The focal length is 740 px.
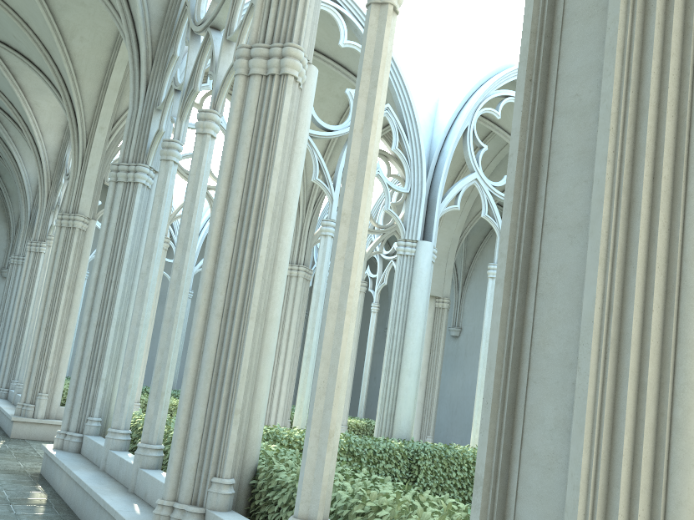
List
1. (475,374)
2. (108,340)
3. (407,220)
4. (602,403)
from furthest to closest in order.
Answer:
1. (475,374)
2. (407,220)
3. (108,340)
4. (602,403)

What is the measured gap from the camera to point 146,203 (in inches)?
390

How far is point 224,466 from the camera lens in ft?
17.0

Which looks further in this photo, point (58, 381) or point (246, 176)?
point (58, 381)

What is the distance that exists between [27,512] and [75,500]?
48 cm

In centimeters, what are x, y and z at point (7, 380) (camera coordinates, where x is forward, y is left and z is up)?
(1726, 780, -277)

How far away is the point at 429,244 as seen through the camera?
39.0 ft

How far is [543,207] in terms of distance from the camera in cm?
252

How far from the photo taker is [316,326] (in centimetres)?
1105

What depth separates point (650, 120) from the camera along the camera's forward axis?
2204mm

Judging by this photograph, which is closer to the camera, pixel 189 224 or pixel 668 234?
pixel 668 234

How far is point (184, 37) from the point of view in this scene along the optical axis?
10.1 metres

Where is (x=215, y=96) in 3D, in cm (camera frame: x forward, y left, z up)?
(751, 132, 164)

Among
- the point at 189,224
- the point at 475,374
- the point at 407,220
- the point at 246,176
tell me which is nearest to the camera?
the point at 246,176

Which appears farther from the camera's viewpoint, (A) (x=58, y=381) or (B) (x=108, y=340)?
(A) (x=58, y=381)

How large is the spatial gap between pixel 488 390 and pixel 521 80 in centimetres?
111

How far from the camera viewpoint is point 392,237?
86.6 feet

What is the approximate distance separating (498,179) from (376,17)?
13767 millimetres

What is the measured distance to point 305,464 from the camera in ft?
13.2

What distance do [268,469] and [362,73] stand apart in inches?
114

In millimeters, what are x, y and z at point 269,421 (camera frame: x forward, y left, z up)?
(15390, 1612, -3368)

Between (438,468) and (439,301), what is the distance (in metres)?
7.41

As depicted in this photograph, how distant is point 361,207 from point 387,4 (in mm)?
1264
